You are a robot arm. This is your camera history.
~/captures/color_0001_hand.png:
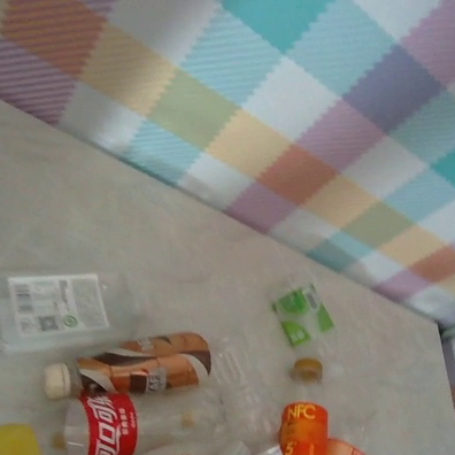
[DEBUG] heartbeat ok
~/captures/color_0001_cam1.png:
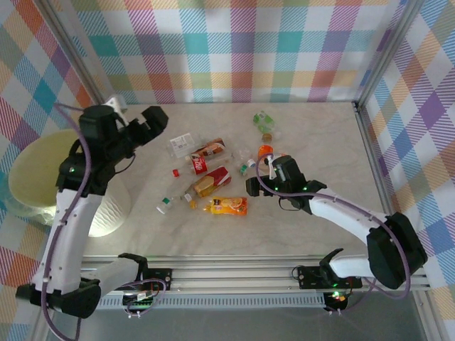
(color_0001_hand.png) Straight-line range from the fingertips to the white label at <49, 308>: 38.3 cm.
